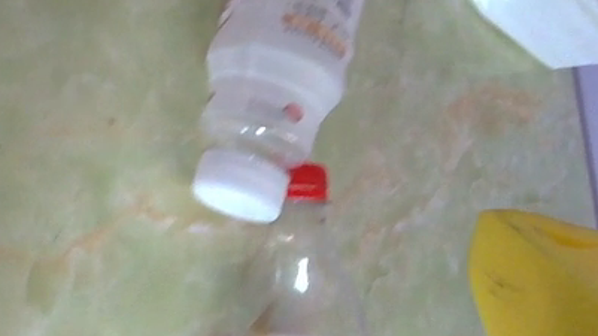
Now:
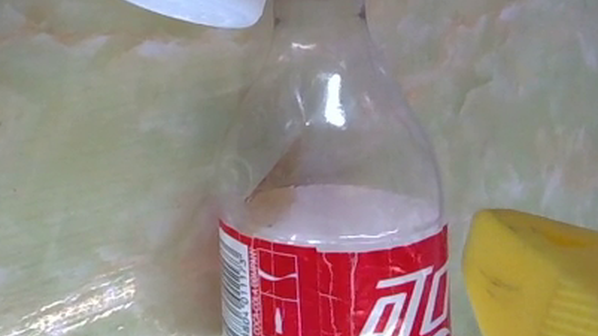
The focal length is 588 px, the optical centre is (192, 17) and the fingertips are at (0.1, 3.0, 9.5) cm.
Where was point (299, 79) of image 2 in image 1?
[281, 258]
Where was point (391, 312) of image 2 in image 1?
out of view
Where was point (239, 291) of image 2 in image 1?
out of view
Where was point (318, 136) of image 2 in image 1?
[289, 297]
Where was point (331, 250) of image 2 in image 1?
out of view
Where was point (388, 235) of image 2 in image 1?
out of view
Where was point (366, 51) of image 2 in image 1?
[323, 244]
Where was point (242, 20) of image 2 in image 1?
[267, 219]
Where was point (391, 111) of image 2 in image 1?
[335, 283]
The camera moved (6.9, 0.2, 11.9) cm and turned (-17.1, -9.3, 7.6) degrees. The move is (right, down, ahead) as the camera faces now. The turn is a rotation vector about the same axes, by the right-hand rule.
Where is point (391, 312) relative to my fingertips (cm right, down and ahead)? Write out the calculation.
Match in image 1: out of view, so can't triangulate
Depth ≈ 13.7 cm
Right of the camera = (x - centre x) * depth / focal length = (391 - 192) * 13.7 / 588 = 4.6 cm
Down from the camera = (y - centre y) * depth / focal length = (312 - 17) * 13.7 / 588 = 6.9 cm
From the fingertips = (right, down, depth) - fingertips = (4.6, 6.9, 13.7) - (0.1, 3.0, 9.5) = (4.5, 3.9, 4.2) cm
Is that point where the fingertips would close? no
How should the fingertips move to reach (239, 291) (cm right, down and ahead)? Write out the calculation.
Match in image 1: out of view, so can't triangulate
Depth ≈ 15.2 cm
Right of the camera = (x - centre x) * depth / focal length = (239 - 192) * 15.2 / 588 = 1.2 cm
Down from the camera = (y - centre y) * depth / focal length = (291 - 17) * 15.2 / 588 = 7.1 cm
From the fingertips = (right, down, depth) - fingertips = (1.2, 7.1, 15.2) - (0.1, 3.0, 9.5) = (1.1, 4.1, 5.7) cm
Is that point where the fingertips would close? no
